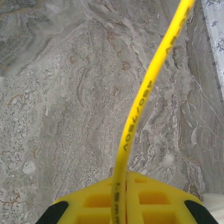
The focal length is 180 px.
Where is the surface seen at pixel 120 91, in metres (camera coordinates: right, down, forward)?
(0.012, -0.027, 0.234)

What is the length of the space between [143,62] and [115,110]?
9.2 cm

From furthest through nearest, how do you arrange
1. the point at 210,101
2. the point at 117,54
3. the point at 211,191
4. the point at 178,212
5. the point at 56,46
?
1. the point at 210,101
2. the point at 211,191
3. the point at 117,54
4. the point at 56,46
5. the point at 178,212

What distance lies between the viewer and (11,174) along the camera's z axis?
15.8 centimetres

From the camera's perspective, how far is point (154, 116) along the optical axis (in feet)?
0.826

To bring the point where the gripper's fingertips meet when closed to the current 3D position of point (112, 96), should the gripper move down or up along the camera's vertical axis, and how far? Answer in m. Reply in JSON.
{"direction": "up", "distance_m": 0.055}

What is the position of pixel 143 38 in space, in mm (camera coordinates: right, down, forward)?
(50, -114, 280)

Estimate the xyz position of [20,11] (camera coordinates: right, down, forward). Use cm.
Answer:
(-9.5, -10.6, 19.6)

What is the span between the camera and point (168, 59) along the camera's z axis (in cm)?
29.8

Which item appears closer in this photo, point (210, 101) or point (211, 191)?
point (211, 191)

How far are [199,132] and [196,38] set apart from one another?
0.197 m

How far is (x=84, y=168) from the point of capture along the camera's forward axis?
18.8 centimetres

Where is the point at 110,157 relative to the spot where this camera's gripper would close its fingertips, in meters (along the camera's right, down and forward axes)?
(-0.010, 0.015, 0.112)

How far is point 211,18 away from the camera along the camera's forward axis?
392 millimetres

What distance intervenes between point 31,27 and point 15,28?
15 mm

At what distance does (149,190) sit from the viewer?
0.070 meters

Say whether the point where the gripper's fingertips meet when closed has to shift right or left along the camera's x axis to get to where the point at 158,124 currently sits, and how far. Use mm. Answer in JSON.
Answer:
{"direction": "right", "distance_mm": 58}

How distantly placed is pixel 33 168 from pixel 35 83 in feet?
0.265

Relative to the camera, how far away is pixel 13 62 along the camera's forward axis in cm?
18.0

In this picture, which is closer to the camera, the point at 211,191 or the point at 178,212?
the point at 178,212

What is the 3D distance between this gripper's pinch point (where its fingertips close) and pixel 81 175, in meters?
0.103

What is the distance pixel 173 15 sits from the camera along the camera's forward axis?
0.339 meters

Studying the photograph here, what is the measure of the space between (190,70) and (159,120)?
0.136 metres

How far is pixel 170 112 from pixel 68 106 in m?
0.153

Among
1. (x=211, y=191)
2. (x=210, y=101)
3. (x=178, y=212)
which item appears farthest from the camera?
(x=210, y=101)

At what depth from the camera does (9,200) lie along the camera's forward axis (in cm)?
15.2

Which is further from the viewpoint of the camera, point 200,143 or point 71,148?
point 200,143
